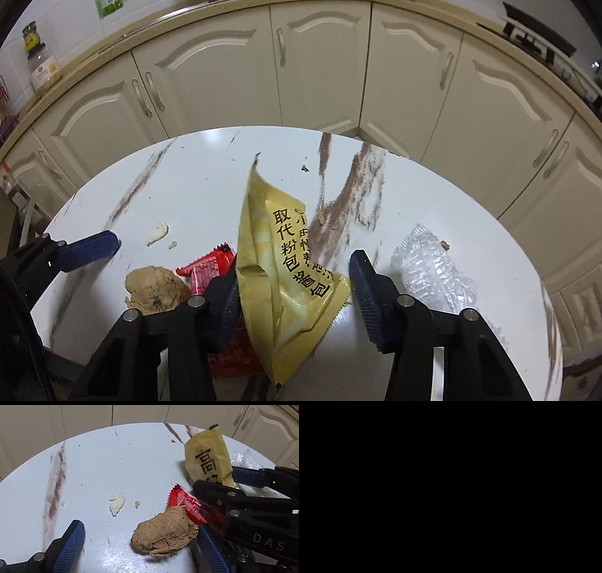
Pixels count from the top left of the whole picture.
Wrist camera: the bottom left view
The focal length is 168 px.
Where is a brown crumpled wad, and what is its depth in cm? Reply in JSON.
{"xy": [165, 538], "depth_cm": 12.0}
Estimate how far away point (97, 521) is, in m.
0.138
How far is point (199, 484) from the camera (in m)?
0.140
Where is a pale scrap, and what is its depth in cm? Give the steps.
Location: (117, 503)
Edges: (110, 511), (123, 493)
Size in the image = sqrt((123 - 110)**2 + (511 - 493)**2) = 22 px
Physical size ~ 2.1 cm
Distance from the camera = focal length * physical size / size in the image = 168 * 2.1 / 22 = 16.0 cm
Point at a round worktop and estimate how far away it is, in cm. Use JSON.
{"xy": [17, 520], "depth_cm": 12.7}
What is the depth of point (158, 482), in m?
0.172
